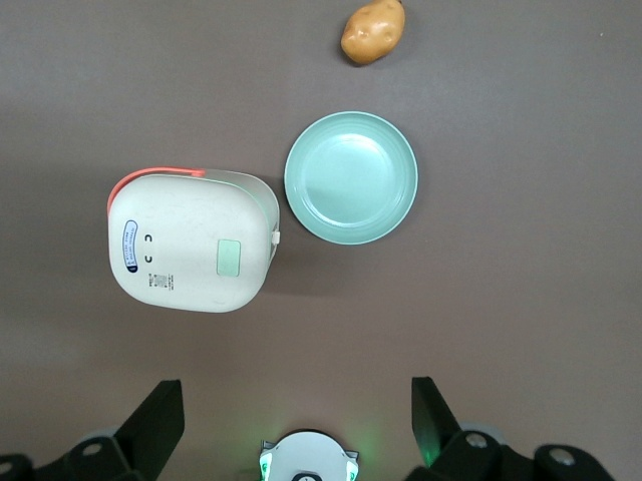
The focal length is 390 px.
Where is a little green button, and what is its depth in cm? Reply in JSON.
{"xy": [228, 260], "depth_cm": 44.5}
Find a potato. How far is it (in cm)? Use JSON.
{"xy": [373, 30], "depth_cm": 49.9}
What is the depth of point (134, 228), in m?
0.438
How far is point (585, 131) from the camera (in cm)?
57.5
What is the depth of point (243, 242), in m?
0.442
